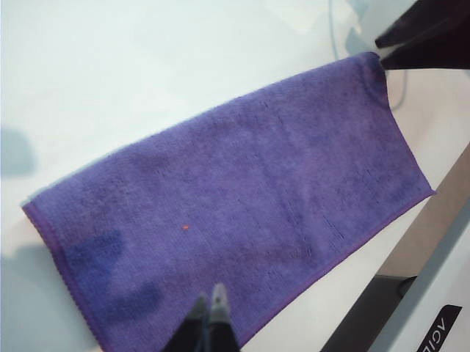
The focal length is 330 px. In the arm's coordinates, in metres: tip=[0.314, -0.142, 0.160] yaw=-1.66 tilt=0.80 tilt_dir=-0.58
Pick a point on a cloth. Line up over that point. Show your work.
Cloth: at (235, 197)
Going straight down, the gripper lands at: (138, 271)
Offset right in the picture ≈ 0.059 m
Offset up in the picture ≈ 0.047 m
Picture right, in the arm's axes = (cos(yaw), sin(yaw)) = (cos(-1.66), sin(-1.66)) = (-0.089, -0.996)
Picture up, in the arm's axes = (-sin(yaw), cos(yaw)) = (0.996, -0.089)
Move = offset right × picture right + offset up × picture up = 0.059 × (-0.089, -0.996) + 0.047 × (0.996, -0.089) = (0.042, -0.063) m
Goal = tip + move = (0.314, -0.142) + (0.042, -0.063) = (0.356, -0.205) m
Length of the move = √(0.042² + (-0.063)²) = 0.076 m
Lined up before moving (within 0.02 m)? 0.076 ≥ 0.02, so no
